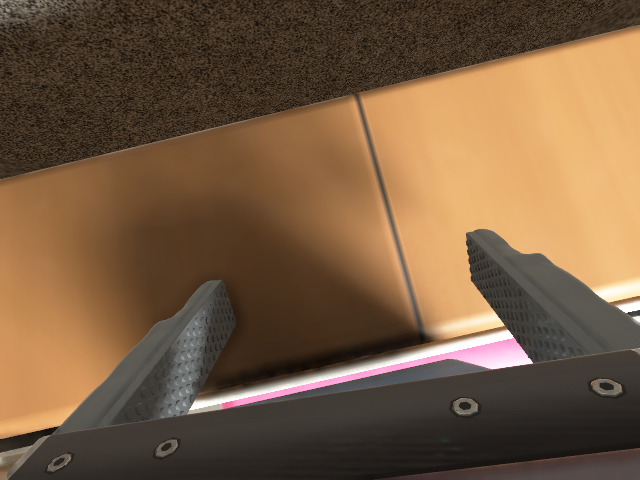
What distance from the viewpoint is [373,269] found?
21.1cm

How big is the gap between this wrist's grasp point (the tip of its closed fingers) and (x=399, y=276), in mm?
39

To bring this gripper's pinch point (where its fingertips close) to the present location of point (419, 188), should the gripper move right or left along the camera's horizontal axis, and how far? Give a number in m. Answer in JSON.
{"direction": "right", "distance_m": 0.043}

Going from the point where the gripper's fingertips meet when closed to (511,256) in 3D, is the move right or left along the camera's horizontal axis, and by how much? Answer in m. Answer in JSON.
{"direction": "right", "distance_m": 0.054}

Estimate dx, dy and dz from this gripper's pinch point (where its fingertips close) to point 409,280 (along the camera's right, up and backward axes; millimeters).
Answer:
(35, -2, -24)

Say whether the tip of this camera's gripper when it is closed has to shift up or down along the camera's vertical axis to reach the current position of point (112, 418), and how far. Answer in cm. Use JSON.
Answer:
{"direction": "down", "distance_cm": 2.6}

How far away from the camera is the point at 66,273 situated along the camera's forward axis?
224mm

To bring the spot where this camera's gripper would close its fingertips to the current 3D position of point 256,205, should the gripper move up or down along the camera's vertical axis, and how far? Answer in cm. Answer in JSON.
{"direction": "up", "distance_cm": 3.8}

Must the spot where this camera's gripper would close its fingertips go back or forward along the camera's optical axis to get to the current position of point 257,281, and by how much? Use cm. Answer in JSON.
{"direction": "forward", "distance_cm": 3.0}

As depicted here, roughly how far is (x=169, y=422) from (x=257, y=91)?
117.4 centimetres

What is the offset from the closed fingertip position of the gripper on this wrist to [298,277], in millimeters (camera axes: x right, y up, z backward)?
(-23, -1, -29)

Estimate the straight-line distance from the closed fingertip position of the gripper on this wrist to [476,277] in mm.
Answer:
56

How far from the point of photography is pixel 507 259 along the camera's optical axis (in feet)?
0.446

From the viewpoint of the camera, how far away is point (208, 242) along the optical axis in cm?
22.2

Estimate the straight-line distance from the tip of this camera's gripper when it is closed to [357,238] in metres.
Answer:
0.038

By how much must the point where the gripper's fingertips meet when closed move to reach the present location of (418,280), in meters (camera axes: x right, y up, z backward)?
(0.040, -0.002, -0.024)

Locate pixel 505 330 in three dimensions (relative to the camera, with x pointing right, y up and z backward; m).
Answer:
(0.110, -0.053, -0.238)

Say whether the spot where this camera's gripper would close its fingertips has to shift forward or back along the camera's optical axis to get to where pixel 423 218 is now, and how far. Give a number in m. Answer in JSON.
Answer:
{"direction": "forward", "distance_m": 0.031}

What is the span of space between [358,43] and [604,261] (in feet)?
3.256

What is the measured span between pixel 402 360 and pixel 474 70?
0.573 ft
